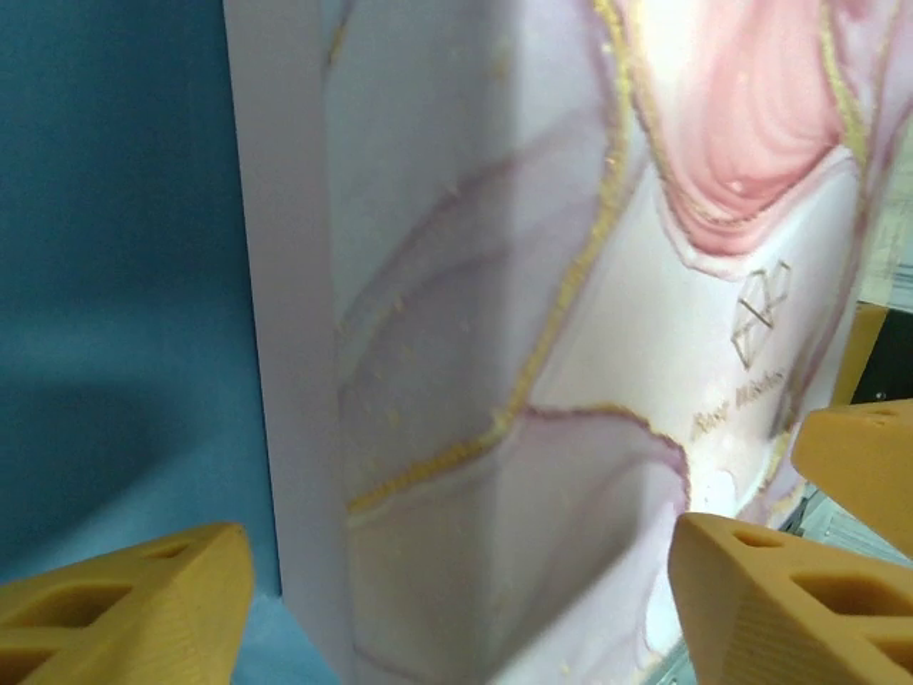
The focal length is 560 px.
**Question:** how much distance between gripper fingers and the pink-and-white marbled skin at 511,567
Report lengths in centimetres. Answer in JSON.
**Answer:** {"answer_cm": 2.4}

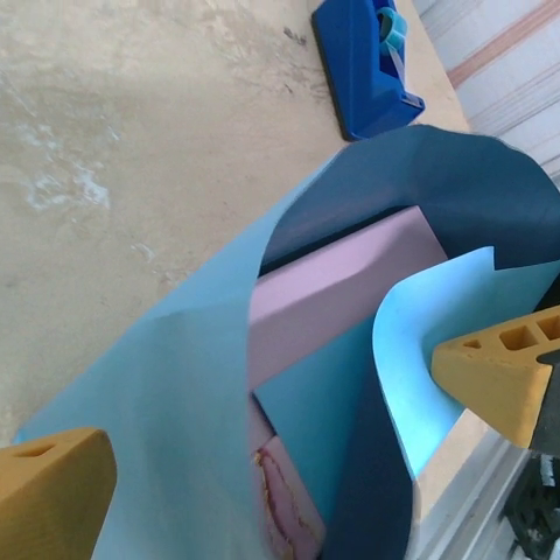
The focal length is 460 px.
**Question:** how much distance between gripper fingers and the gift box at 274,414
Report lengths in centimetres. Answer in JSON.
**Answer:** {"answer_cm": 5.9}

